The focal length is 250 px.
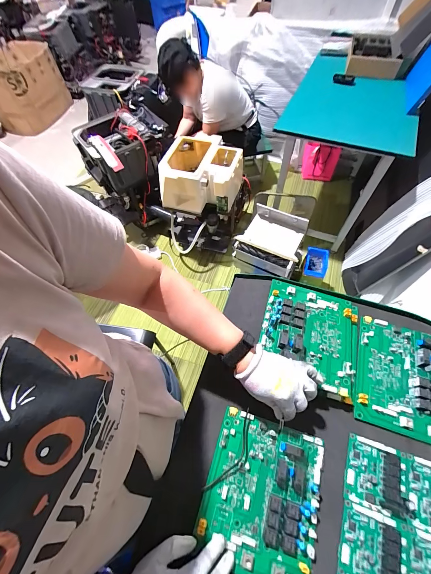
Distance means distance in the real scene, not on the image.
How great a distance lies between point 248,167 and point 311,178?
0.497 metres

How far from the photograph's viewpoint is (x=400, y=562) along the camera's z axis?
0.356 metres

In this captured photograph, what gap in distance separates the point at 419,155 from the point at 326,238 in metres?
0.584

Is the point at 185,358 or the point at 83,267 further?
the point at 185,358

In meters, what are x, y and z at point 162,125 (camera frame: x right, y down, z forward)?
(-0.299, -0.913, 1.421)

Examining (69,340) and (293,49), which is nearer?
(69,340)

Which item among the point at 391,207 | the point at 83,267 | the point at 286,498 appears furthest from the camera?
the point at 391,207

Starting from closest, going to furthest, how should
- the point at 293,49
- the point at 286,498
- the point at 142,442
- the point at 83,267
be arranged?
the point at 83,267
the point at 142,442
the point at 286,498
the point at 293,49

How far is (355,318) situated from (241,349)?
279mm

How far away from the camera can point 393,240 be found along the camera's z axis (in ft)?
3.898

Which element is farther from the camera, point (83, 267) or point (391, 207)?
point (391, 207)

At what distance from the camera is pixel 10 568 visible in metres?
0.160

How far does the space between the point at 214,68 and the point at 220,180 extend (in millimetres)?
721

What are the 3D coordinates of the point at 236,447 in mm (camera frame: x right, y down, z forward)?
(35, 270, 424)

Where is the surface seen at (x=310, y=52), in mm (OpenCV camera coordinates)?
(628, -1554, 1666)

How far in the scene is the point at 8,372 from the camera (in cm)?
16.8

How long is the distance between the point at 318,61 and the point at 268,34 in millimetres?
398

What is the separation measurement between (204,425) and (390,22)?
2.085 meters

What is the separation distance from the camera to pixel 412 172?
4.216 feet

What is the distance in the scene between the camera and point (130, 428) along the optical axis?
11.91 inches

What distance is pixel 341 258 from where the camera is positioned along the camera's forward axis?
5.141 feet

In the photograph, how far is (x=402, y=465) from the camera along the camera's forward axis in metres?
0.405

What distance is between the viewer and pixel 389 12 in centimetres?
128.1
